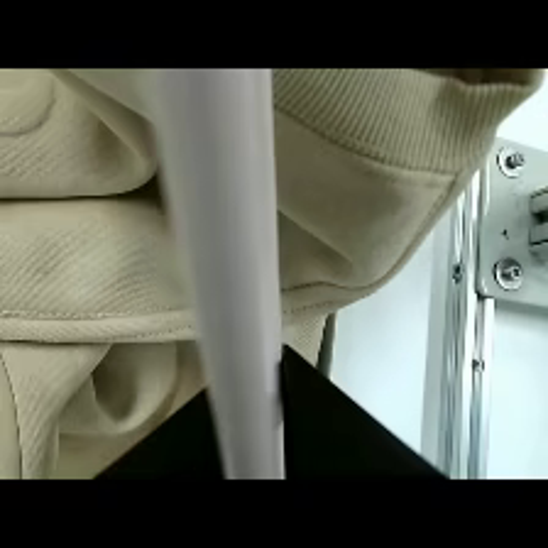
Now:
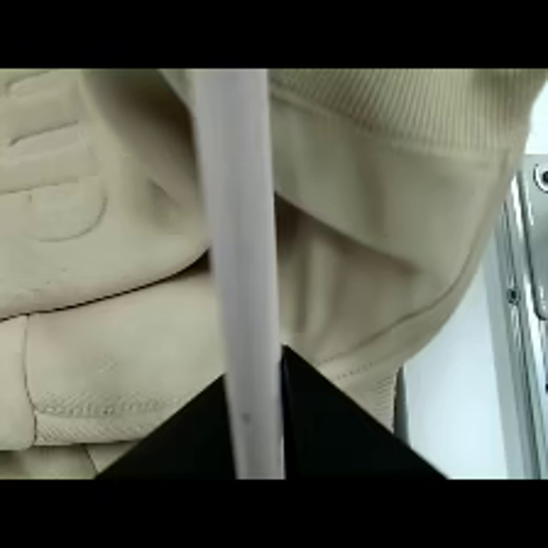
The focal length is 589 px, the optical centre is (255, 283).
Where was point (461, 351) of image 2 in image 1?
[397, 312]
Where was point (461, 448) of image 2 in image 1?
[379, 403]
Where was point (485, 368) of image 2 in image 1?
[418, 333]
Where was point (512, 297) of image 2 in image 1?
[456, 271]
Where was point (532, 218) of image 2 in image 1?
[488, 199]
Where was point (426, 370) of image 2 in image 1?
[360, 323]
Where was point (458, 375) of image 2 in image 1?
[390, 334]
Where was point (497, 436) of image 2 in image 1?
[417, 400]
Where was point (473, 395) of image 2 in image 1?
[401, 356]
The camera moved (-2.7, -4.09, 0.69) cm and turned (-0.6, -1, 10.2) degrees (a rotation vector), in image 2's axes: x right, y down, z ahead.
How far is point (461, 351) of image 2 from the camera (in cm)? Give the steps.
Same point in image 1: (397, 312)
Lens distortion: small
Corrected for the turn = (397, 312) rotated by (0.6, 1, -10.2) degrees = (410, 279)
Shift in y = 279 − 351 = -72 px
Pixels from centre = 279 − 283 = -4 px
Depth = (focal length × move down − pixels from centre × move ahead) ÷ shift = (589 × (-4.09) − (-4) × 0.69) ÷ (-72) = (-2409.01 − (-2.76)) ÷ (-72) = -2406.25 ÷ (-72) = 33.4 cm
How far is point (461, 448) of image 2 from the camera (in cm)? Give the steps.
Same point in image 1: (379, 403)
Lens distortion: small
Corrected for the turn = (379, 403) rotated by (0.6, 1, -10.2) degrees = (408, 372)
Shift in y = 372 − 448 = -76 px
Pixels from centre = 372 − 283 = 89 px
Depth = (focal length × move down − pixels from centre × move ahead) ÷ shift = (589 × (-4.09) − 89 × 0.69) ÷ (-76) = (-2409.01 − 61.41) ÷ (-76) = -2470.42 ÷ (-76) = 32.5 cm
